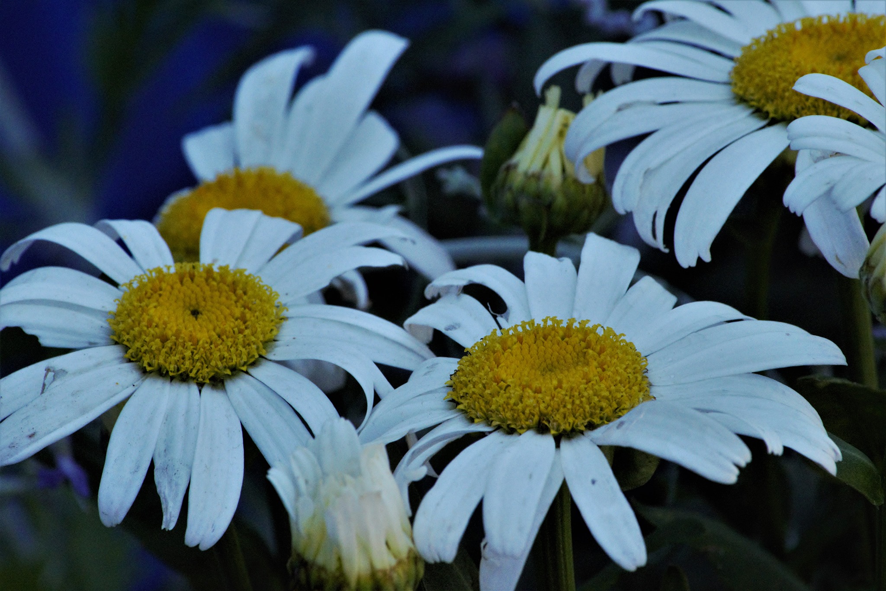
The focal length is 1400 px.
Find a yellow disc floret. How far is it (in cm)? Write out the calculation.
Position in the image: (550, 377)
Endpoints: (447, 383), (644, 372)
Apparent size = √((644 − 447)² + (383 − 372)²) = 197 px
Real size ≈ 2.5 cm
Depth = focal length × real size / apparent size = 1400 × 2.5 / 197 = 17.8 cm
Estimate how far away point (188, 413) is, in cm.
18.7
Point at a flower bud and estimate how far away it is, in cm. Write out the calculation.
Position in the image: (547, 182)
Endpoints: (545, 93), (548, 253)
Apparent size = √((548 − 545)² + (253 − 93)²) = 160 px
Real size ≈ 2.5 cm
Depth = focal length × real size / apparent size = 1400 × 2.5 / 160 = 21.9 cm
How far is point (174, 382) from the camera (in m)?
0.191
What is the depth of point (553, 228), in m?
0.219
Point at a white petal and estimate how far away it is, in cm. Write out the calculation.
Position in the image: (740, 352)
Endpoints: (648, 360), (832, 343)
Apparent size = √((832 − 648)² + (360 − 343)²) = 185 px
Real size ≈ 2.4 cm
Depth = focal length × real size / apparent size = 1400 × 2.4 / 185 = 18.2 cm
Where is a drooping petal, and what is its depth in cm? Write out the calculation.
Position in the image: (214, 470)
Endpoints: (206, 548), (222, 387)
Apparent size = √((222 − 206)² + (548 − 387)²) = 162 px
Real size ≈ 2.1 cm
Depth = focal length × real size / apparent size = 1400 × 2.1 / 162 = 18.1 cm
